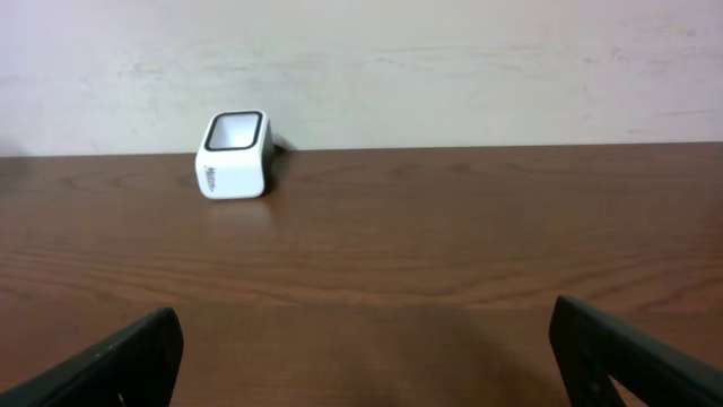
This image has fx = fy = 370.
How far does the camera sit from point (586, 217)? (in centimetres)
40.9 cm

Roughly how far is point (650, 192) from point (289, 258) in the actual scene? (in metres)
0.441 m

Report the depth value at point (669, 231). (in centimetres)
38.0 cm

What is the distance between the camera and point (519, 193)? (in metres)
0.463 m

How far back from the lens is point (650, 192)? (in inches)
17.6 in

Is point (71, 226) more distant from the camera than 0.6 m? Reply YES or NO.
NO

